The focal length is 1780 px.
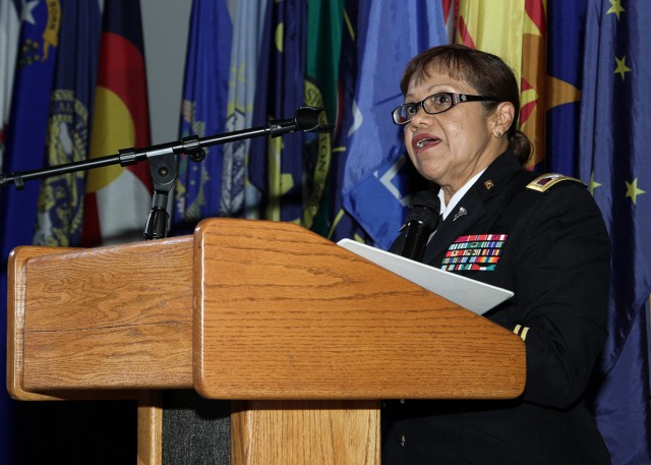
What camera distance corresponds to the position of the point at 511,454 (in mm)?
2834

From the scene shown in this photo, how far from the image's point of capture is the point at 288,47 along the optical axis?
6.49m

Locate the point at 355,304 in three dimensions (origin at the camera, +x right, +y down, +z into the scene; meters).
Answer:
(0.04, 0.09, 2.16)

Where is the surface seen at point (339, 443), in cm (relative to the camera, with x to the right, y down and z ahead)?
(2, 28, 241)

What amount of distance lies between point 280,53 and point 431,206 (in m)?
2.96

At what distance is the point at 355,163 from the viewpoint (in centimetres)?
562

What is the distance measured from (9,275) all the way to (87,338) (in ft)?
1.68

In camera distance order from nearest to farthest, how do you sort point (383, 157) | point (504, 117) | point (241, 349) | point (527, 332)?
point (241, 349) < point (527, 332) < point (504, 117) < point (383, 157)

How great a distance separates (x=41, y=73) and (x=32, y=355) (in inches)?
172

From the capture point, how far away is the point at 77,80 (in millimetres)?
7135

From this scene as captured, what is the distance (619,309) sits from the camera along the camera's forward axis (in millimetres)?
4475

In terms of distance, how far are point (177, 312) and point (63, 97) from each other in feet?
16.4

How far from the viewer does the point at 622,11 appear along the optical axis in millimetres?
4724

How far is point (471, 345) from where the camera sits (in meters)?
2.36

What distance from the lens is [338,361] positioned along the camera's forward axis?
6.96 ft

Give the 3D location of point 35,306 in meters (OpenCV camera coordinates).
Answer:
(-0.45, 0.12, 2.78)

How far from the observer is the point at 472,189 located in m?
3.57

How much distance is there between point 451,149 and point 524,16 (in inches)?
56.5

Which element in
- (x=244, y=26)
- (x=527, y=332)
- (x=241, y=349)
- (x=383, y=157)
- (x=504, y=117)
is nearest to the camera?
(x=241, y=349)

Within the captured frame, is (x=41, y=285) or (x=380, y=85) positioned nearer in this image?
(x=41, y=285)

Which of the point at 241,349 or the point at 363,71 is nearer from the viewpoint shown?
the point at 241,349

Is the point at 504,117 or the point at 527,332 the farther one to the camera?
the point at 504,117

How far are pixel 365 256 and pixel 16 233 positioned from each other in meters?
4.68
